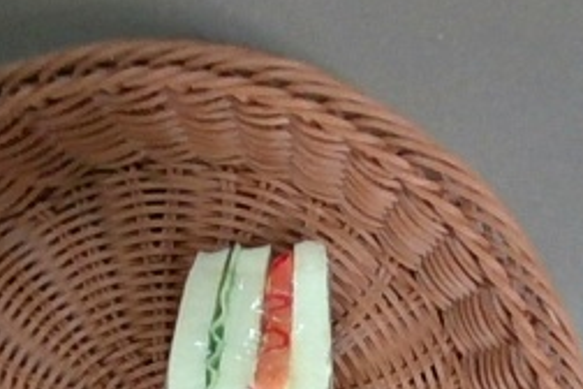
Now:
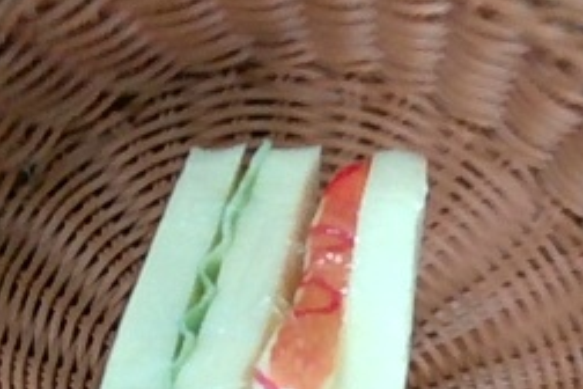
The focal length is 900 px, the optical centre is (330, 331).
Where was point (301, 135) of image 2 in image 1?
[189, 215]
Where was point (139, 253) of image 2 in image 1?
[65, 315]
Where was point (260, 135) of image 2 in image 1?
[157, 216]
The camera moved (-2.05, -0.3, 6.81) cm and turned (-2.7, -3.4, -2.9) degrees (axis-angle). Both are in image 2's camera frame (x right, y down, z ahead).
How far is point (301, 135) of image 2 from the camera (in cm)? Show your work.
Same point in image 1: (189, 215)
Lens distortion: small
With the camera's turn undone = (189, 215) rotated by (2.7, 3.4, 2.9) degrees = (250, 167)
Parallax in x = 250 - 301 = -51 px
Pixels from centre = 250 - 330 = -80 px
Depth = (focal length · move right - pixels from centre · move ahead) / parallax = (900 · (-2.05) - (-80) · 6.81) / (-51) = (-1845 - (-544.8)) / (-51) = -1300.2 / (-51) = 25.5 cm
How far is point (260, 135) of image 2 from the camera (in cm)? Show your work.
Same point in image 1: (157, 216)
Lens distortion: small
With the camera's turn undone = (157, 216) rotated by (2.7, 3.4, 2.9) degrees = (218, 167)
Parallax in x = 218 - 260 = -42 px
Pixels from centre = 218 - 330 = -112 px
Depth = (focal length · move right - pixels from centre · move ahead) / parallax = (900 · (-2.05) - (-112) · 6.81) / (-42) = (-1845 - (-762.72)) / (-42) = -1082.28 / (-42) = 25.8 cm
